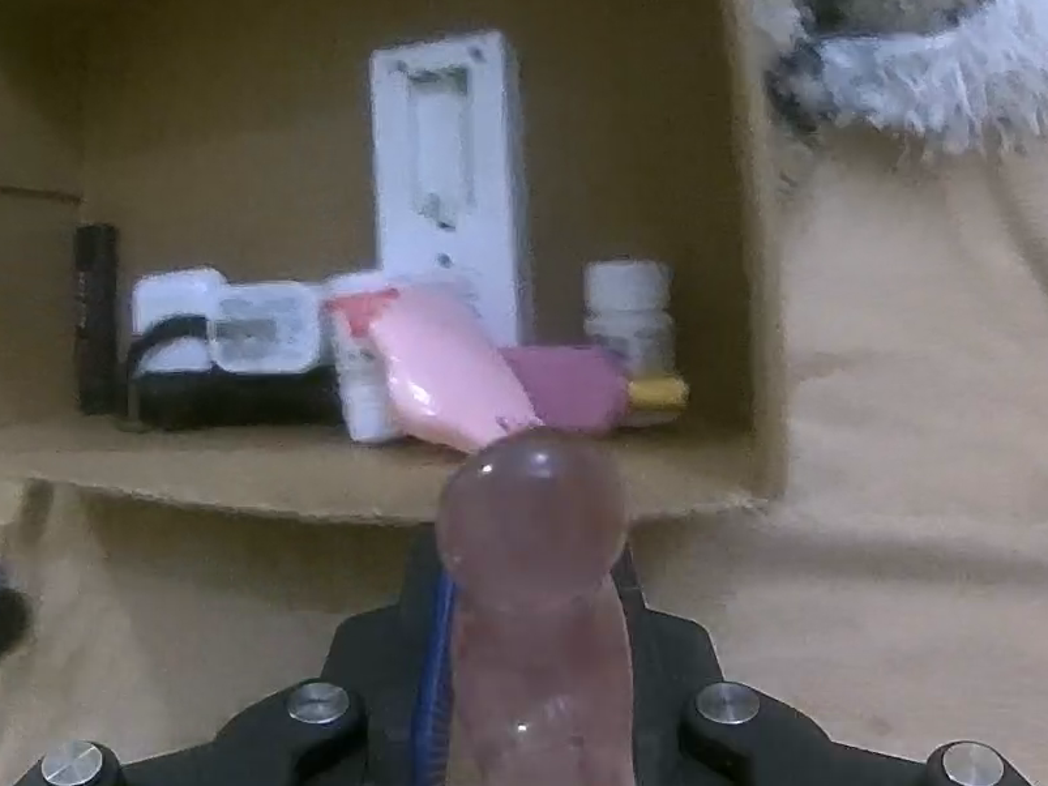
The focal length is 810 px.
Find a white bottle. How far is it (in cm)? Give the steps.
Location: (627, 289)
Edges: (626, 261), (631, 377)
Size in the image = sqrt((631 - 626)^2 + (377 - 261)^2) = 116 px
Actual size ≈ 3.1 cm
Depth = focal length * actual size / size in the image = 810 * 3.1 / 116 = 21.6 cm
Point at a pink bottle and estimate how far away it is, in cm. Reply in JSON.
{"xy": [554, 684], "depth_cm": 8.9}
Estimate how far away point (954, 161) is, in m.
0.227
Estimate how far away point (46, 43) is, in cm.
26.4
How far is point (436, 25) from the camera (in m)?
0.244
